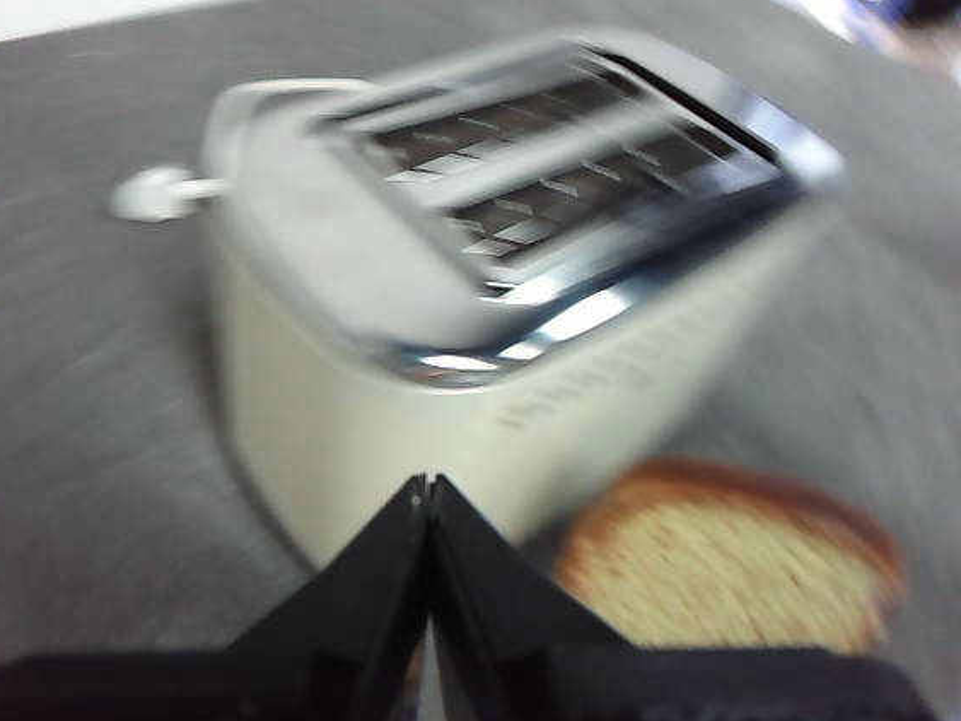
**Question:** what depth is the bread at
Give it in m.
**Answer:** Depth: 0.273 metres.

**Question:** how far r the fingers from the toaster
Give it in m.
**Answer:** 0.133 metres away.

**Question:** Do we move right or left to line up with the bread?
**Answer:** Right.

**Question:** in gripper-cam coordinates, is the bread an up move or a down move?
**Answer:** Down, in its own frame.

